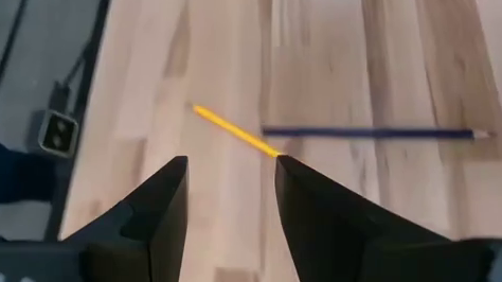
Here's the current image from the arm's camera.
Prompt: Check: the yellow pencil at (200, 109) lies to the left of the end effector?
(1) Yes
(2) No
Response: 1

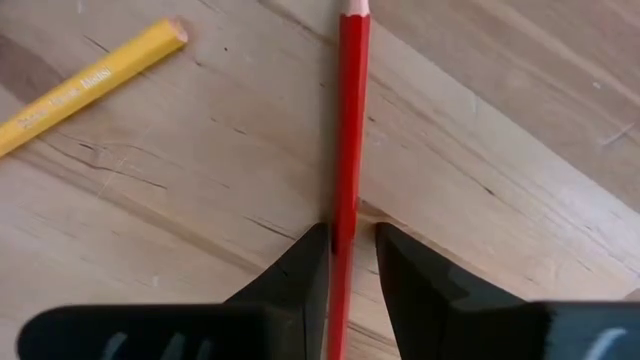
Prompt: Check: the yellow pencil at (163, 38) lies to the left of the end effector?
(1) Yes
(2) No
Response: 1

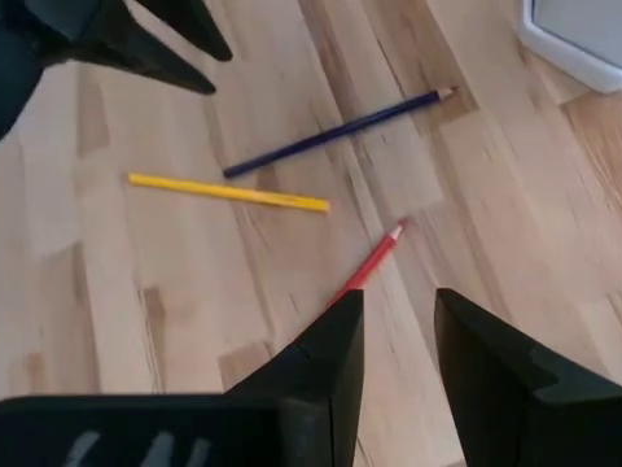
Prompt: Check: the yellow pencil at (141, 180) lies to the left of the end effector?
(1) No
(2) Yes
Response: 2

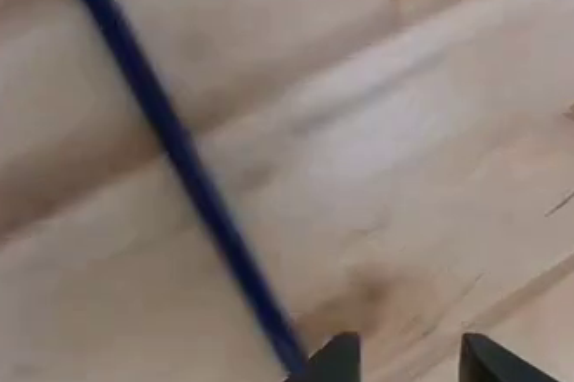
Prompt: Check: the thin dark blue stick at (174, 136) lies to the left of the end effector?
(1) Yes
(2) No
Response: 1

